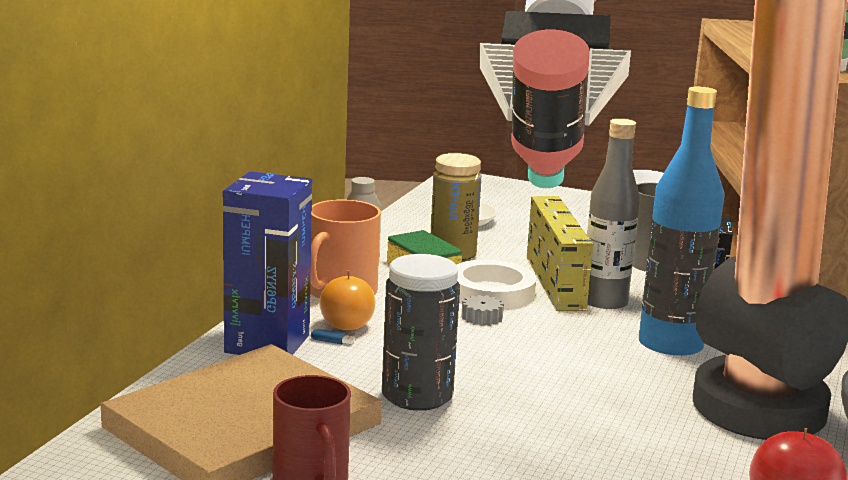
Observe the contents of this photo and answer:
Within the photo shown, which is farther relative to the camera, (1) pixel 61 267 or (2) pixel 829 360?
(1) pixel 61 267

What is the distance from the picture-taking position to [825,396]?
1.25m

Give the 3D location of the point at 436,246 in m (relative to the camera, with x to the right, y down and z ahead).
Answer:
(0.016, 0.008, 1.602)

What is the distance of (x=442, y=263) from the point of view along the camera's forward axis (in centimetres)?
124.3

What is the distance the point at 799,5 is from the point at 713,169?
11.63 inches

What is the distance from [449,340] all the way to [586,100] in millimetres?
337

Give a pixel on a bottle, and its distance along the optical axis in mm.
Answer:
(549, 102), 950 mm

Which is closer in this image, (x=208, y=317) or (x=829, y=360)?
(x=829, y=360)

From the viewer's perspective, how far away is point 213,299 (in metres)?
1.80

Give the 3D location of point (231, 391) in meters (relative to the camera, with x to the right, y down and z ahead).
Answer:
(-0.190, 0.149, 1.217)

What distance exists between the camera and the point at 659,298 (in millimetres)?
1399

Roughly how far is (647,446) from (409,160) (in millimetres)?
3729

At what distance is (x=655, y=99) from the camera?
479.6cm

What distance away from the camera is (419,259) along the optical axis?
125.1cm

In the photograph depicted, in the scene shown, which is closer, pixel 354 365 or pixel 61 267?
pixel 354 365

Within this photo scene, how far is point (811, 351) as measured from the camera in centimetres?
121.4

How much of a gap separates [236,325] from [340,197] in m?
0.84

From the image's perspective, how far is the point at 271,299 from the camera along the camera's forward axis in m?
1.32
